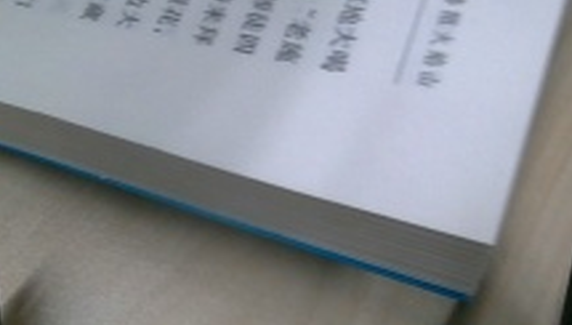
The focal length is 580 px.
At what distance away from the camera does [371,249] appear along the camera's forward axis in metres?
0.101

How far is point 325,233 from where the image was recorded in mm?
102

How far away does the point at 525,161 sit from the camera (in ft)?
0.398

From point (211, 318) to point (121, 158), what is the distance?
34 mm

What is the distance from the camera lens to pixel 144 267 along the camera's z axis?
10.1 centimetres

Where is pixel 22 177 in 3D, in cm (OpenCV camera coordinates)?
(-5.1, 0.3, 10.8)

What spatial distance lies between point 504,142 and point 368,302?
0.119 ft

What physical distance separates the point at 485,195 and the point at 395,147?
0.017 meters

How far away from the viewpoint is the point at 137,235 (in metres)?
0.104

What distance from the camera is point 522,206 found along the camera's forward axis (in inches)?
4.58

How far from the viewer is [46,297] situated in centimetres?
9.7

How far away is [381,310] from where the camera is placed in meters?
0.103

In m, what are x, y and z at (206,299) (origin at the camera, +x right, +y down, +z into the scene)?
(-0.014, 0.024, 0.100)

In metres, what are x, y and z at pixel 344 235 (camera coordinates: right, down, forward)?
(0.010, 0.013, 0.101)

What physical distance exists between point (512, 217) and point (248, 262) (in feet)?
0.169

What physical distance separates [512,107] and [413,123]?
1.8 cm

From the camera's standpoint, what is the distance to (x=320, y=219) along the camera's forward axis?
10.0 cm

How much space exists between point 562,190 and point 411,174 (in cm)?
3.8
